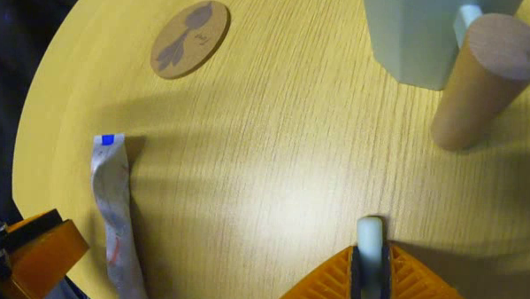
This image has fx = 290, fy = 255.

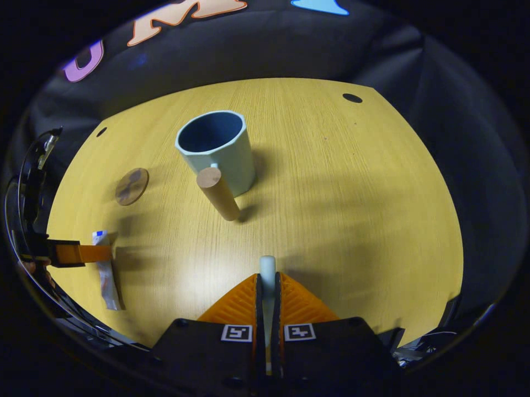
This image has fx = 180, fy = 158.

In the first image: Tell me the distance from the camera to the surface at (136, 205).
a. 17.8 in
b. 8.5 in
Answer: b
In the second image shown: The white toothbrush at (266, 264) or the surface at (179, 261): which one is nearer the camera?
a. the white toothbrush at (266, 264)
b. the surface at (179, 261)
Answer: a
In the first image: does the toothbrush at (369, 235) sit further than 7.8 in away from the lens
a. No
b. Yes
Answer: a
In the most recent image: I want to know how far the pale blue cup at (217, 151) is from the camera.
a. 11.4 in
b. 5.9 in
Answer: b
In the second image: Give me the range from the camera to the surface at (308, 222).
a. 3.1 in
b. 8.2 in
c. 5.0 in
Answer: b
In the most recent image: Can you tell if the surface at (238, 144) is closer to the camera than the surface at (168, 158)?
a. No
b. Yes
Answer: b
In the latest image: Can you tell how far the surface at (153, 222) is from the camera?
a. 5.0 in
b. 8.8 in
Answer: b
